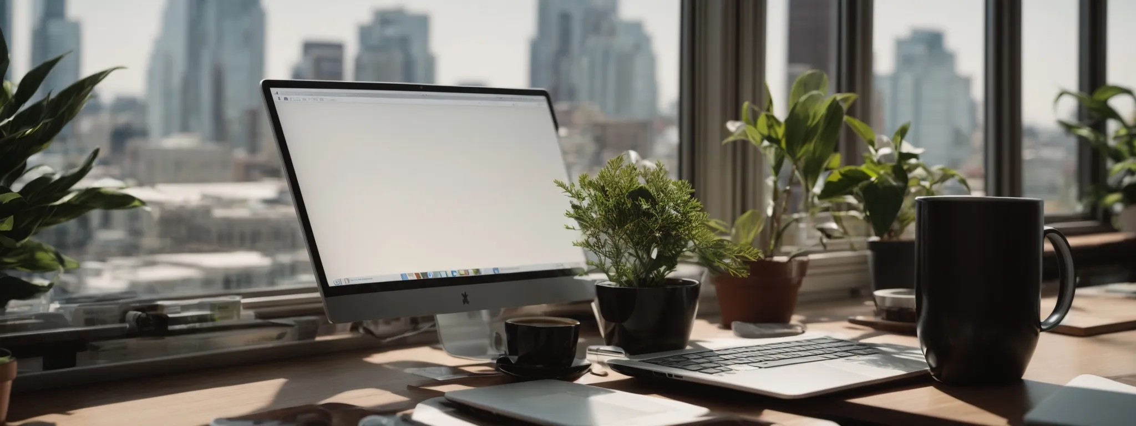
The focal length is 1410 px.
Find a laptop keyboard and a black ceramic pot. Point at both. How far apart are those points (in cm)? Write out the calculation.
Laptop keyboard: at (766, 356), depth ≈ 157.6 cm
Black ceramic pot: at (648, 315), depth ≈ 163.7 cm
Offset across the image ≈ 13.5 cm
Depth offset = 163.7 − 157.6 = 6.1 cm
Straight-line distance = √(offset across the image² + depth offset²) = √(13.5² + 6.1²) = 14.8 cm
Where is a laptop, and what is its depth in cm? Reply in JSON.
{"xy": [781, 366], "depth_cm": 152.4}
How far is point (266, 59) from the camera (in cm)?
190.6
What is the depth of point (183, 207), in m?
1.860
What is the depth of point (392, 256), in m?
1.636
